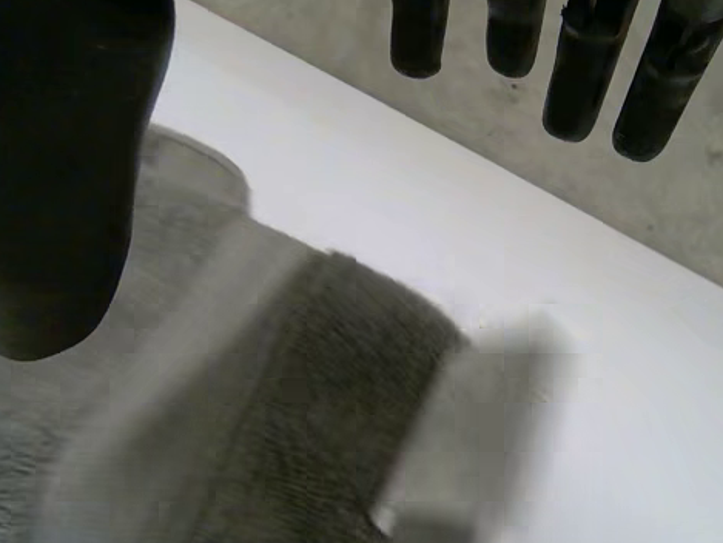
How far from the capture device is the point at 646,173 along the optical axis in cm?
57.6

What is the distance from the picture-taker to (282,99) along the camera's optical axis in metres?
0.524

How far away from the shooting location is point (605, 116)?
0.575 metres

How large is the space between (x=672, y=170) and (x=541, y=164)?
12.5 cm

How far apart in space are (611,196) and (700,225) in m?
0.089

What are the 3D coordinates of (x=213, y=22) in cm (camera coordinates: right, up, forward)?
(-15.7, 26.6, 65.9)

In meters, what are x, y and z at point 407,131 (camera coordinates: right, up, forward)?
(0.046, 0.138, 0.601)

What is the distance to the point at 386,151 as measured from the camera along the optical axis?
0.531 meters

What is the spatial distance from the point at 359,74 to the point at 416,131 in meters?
0.111

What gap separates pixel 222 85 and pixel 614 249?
1.224ft

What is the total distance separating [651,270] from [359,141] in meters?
0.287

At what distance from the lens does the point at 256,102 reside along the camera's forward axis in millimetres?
491

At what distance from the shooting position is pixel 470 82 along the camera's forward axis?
0.621m

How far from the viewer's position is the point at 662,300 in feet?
1.592

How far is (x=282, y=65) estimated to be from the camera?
618mm

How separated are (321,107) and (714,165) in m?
0.370

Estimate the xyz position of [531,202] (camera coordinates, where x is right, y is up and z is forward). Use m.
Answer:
(0.163, 0.066, 0.574)

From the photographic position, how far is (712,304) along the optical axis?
1.710 feet
